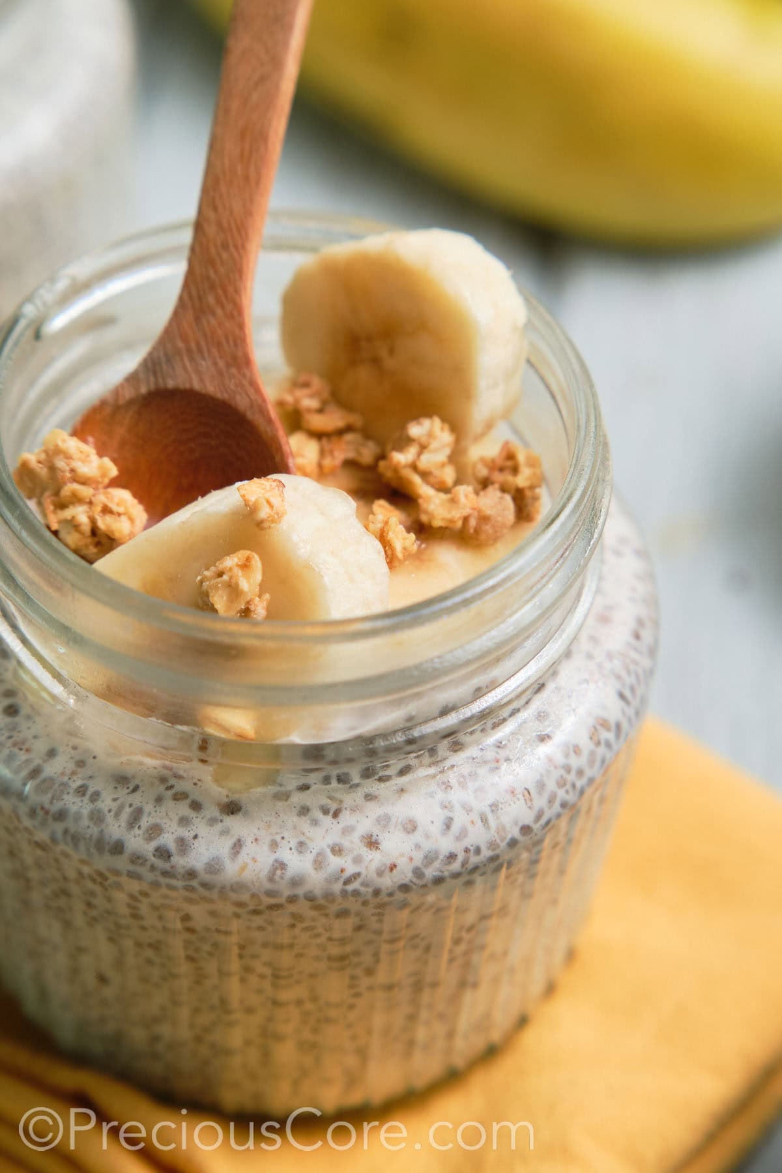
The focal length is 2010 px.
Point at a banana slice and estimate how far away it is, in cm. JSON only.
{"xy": [285, 550], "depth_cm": 23.1}
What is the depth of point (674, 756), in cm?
32.7
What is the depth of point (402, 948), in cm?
24.9
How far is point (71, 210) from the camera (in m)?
0.34
